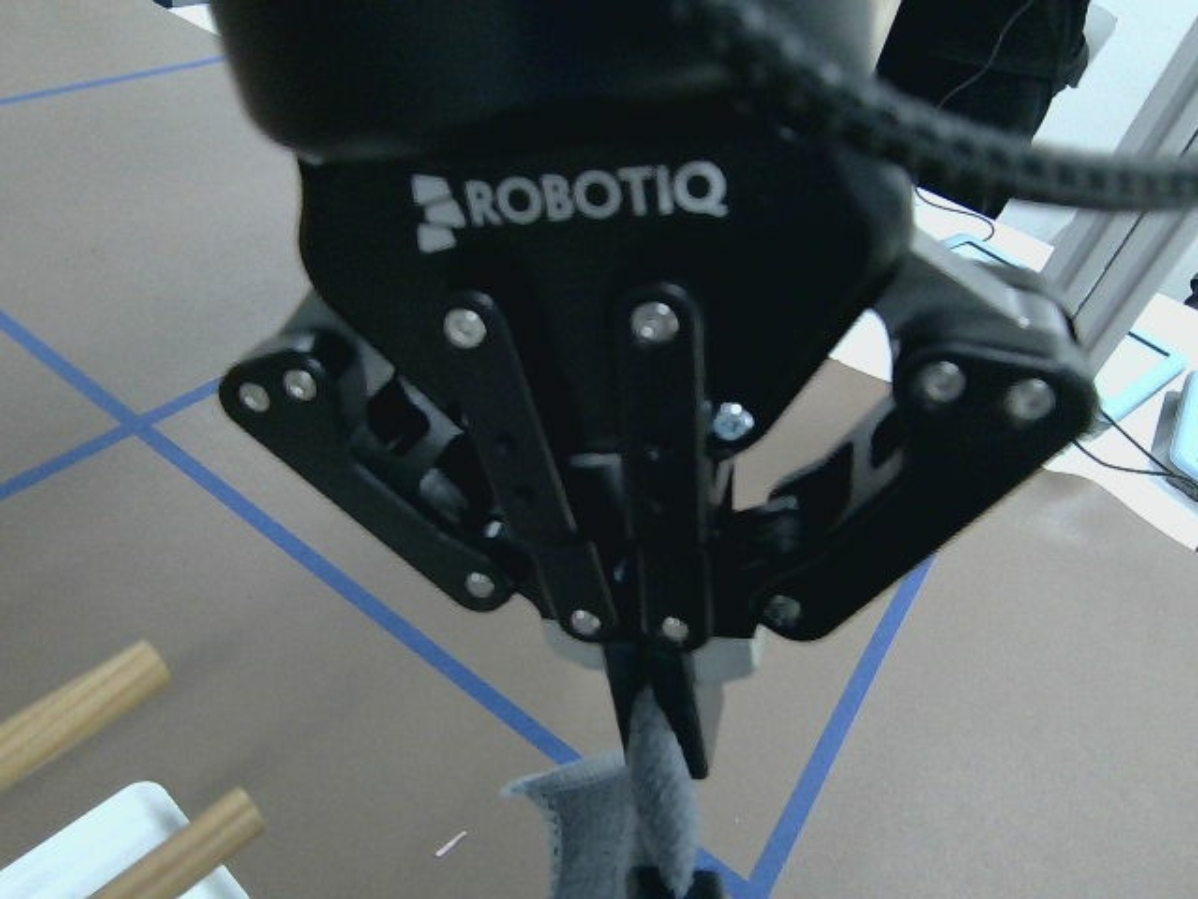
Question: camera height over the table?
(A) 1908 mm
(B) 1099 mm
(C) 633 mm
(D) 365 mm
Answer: (D)

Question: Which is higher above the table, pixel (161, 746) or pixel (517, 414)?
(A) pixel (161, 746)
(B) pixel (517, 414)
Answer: (B)

